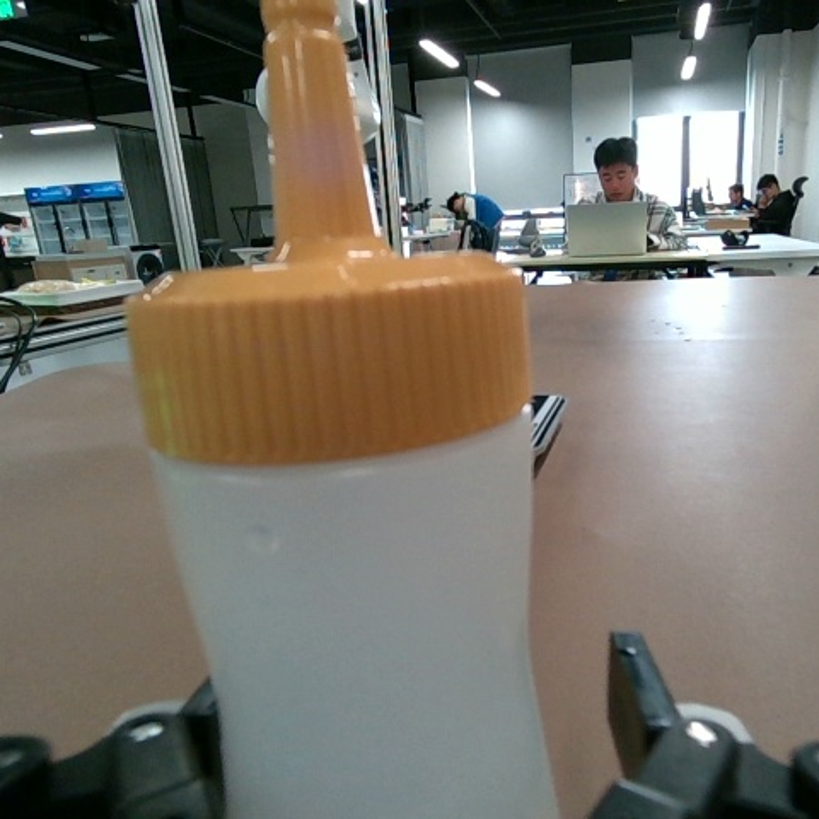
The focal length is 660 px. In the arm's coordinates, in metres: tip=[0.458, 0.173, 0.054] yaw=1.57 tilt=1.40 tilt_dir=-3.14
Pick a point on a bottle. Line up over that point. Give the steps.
Bottle: pixel (355, 514)
Going straight down, the gripper lands: below the picture
Gap right in the picture ~ -0.003 m
Gap up in the picture ~ -0.066 m, after correcting for the viewing angle (in raw pixels, the point is above the landing spot)
Picture right, in the arm's axes = (cos(yaw), sin(yaw)) = (cos(1.57), sin(1.57)) = (0.001, 1.000)
Picture up, in the arm's axes = (-sin(yaw), cos(yaw)) = (-1.000, 0.001)
Move = gap right * picture right + gap up * picture up = -0.003 * (0.001, 1.000) + (-0.066) * (-1.000, 0.001) = (0.066, -0.003) m
Target = tip + move = (0.458, 0.173) + (0.066, -0.003) = (0.524, 0.170) m
Length of the move = sqrt(0.066**2 + (-0.003)**2) = 0.066 m
Lined up before the move (within 0.02 m)? 0.066 >= 0.02, so no
